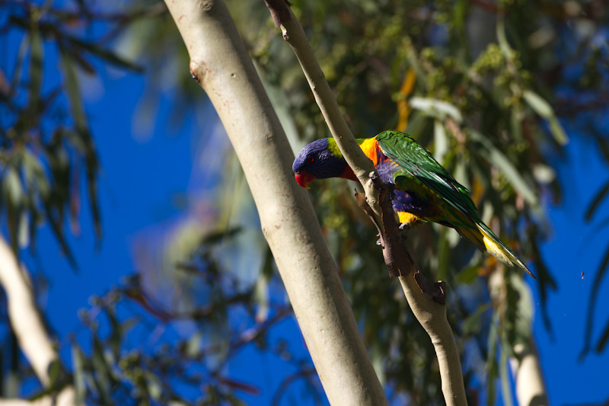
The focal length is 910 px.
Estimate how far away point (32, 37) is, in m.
1.361
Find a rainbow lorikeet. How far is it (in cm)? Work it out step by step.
Position in the image: (411, 186)
Edge pixels: (313, 142), (532, 275)
Size in the image = √((532 − 313)² + (275 − 142)²) = 256 px
Physical size ≈ 24.5 cm
Distance from the camera = focal length × physical size / size in the image = 910 × 24.5 / 256 = 87.1 cm
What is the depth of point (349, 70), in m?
1.363
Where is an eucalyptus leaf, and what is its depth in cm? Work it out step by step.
Position in the image: (505, 167)
Edge pixels: (470, 128), (537, 203)
Size in the image = √((537 − 470)² + (203 − 128)²) = 101 px
Physical size ≈ 12.0 cm
Distance from the camera = focal length × physical size / size in the image = 910 × 12.0 / 101 = 108.1 cm
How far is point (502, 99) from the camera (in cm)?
121.8
